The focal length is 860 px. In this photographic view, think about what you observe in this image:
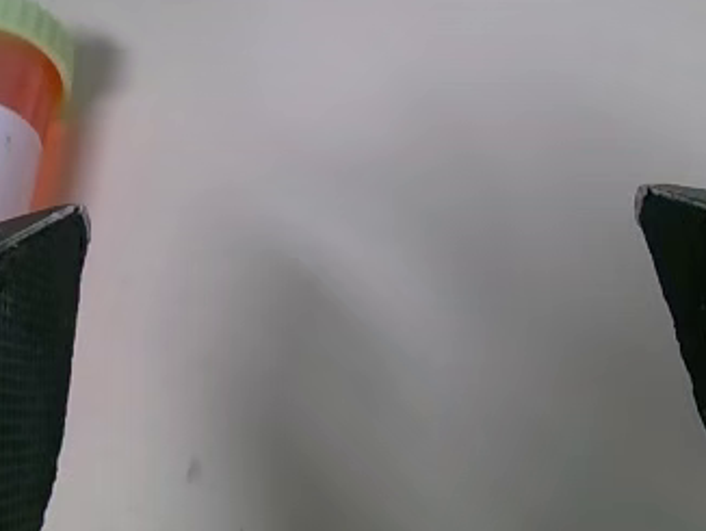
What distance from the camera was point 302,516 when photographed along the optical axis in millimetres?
131

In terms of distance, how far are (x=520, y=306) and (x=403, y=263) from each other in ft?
0.072

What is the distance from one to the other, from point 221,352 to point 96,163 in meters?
0.051

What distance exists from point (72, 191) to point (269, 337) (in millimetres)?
52

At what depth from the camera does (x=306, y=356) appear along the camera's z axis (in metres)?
0.146

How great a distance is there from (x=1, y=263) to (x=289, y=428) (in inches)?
2.88

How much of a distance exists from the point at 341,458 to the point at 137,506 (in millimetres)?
32

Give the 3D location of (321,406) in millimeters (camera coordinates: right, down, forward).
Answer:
(-5, 23, 140)

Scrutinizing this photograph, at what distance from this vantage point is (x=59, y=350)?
88mm

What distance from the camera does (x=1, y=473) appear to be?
0.071 meters

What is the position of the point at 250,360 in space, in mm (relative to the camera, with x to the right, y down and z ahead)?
(-17, 16, 145)

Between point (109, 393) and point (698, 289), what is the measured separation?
0.092 metres

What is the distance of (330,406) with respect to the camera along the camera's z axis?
140 mm

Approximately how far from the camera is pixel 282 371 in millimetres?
144

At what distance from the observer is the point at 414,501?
0.431 feet

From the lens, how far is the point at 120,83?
18.2 centimetres

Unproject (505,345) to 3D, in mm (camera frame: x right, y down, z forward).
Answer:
(25, 13, 143)

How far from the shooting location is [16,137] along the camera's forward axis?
0.161 meters
